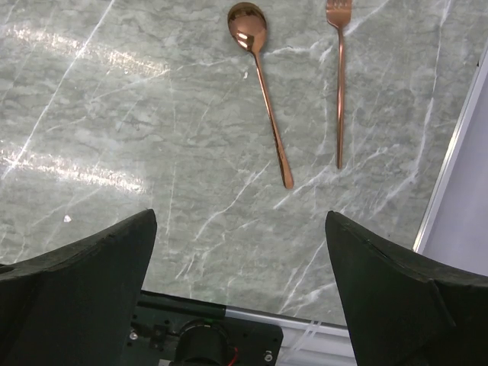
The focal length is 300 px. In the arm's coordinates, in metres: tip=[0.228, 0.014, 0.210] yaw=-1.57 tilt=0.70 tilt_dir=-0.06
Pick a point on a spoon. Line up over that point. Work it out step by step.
Spoon: pixel (246, 20)
Going straight down, the gripper lands at: (237, 166)
Error right in the picture ≈ 0.010 m
Error up in the picture ≈ 0.156 m
Picture right, in the arm's axes = (cos(yaw), sin(yaw)) = (cos(-1.57), sin(-1.57)) = (0.001, -1.000)
Picture up, in the arm's axes = (-sin(yaw), cos(yaw)) = (1.000, 0.001)
Move = error right × picture right + error up × picture up = 0.010 × (0.001, -1.000) + 0.156 × (1.000, 0.001) = (0.156, -0.010) m
Goal = tip + move = (0.228, 0.014) + (0.156, -0.010) = (0.384, 0.004) m
Distance to move = √(0.156² + (-0.010)²) = 0.156 m
Lined up before moving (within 0.02 m)? 0.156 ≥ 0.02, so no
